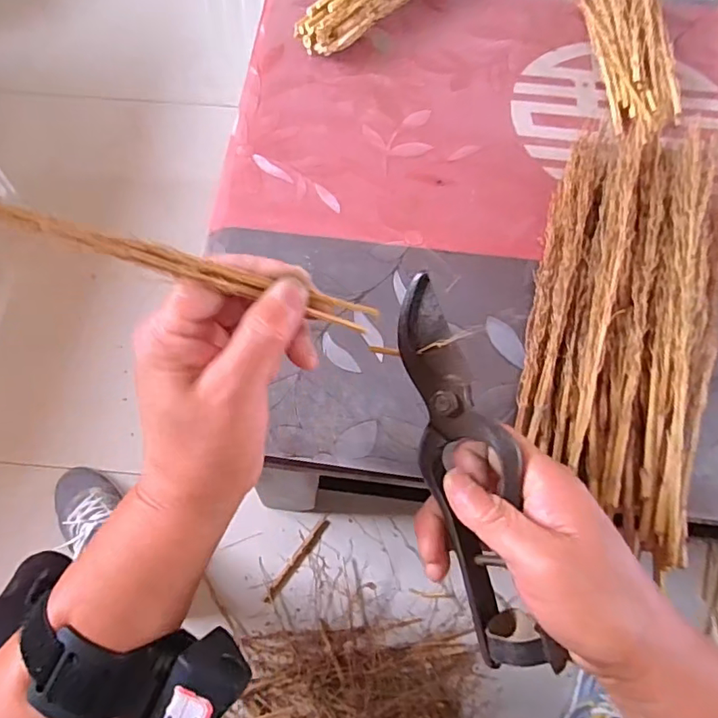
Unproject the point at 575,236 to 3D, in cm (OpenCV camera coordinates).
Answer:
(15.6, -9.1, 40.9)

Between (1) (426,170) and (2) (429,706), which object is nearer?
(1) (426,170)

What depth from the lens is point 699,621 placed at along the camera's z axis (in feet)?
2.612

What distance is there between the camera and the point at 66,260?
188.5cm

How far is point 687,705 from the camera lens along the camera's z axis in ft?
0.746

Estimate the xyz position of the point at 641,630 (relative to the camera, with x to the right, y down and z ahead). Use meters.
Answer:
(0.113, 0.110, 0.227)

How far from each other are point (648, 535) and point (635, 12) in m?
0.464

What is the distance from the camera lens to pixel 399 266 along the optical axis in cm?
40.0

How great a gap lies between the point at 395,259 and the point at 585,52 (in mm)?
302

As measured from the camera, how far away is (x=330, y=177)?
0.427 meters

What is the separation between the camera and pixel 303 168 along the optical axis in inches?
16.90

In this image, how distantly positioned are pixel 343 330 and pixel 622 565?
21.5 centimetres

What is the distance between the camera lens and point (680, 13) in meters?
0.566

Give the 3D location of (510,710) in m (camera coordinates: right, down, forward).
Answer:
(0.192, 0.457, 0.710)

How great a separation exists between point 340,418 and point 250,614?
51.0 centimetres

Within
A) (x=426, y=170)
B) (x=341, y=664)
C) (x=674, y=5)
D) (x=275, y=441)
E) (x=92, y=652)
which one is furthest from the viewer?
(x=341, y=664)

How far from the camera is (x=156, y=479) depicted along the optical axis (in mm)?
222

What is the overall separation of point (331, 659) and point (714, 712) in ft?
1.784

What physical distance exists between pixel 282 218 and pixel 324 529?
20.22 inches

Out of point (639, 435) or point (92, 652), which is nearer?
point (92, 652)

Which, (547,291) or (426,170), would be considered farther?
(426,170)

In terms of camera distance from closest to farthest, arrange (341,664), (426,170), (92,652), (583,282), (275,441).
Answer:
1. (92,652)
2. (275,441)
3. (583,282)
4. (426,170)
5. (341,664)

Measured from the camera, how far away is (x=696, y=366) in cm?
36.6
